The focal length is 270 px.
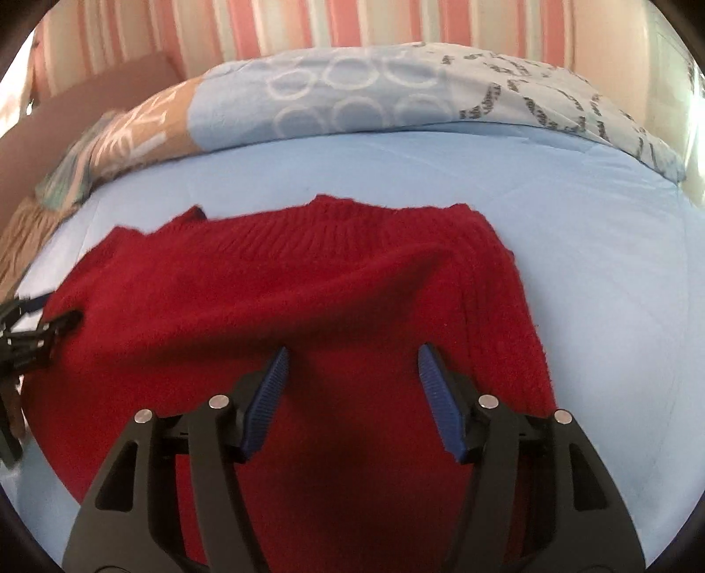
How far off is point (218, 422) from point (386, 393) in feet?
0.225

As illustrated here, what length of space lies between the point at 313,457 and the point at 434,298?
91 millimetres

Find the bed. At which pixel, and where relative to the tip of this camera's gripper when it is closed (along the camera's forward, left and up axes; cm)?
[573, 212], offset (7.7, -22.7, 10.9)

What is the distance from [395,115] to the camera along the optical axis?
36.4 cm

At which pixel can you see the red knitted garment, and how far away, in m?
(309, 287), 0.133 m

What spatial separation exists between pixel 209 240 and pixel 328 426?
0.151m

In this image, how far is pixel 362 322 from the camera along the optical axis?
0.402 feet

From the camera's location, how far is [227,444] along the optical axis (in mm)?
59

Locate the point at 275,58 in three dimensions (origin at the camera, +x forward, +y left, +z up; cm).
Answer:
(38.0, 15.1, 43.3)

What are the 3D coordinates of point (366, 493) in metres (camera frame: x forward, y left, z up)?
(0.082, -0.005, -0.081)

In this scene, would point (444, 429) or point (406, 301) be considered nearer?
point (444, 429)

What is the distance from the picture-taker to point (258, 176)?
31.7 centimetres

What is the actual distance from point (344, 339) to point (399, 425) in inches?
1.79

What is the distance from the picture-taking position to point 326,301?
0.406 feet

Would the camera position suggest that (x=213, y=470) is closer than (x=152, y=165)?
Yes

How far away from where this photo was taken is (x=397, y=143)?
0.341 metres

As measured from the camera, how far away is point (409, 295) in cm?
12.9

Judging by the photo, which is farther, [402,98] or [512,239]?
[402,98]

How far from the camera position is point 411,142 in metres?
0.342
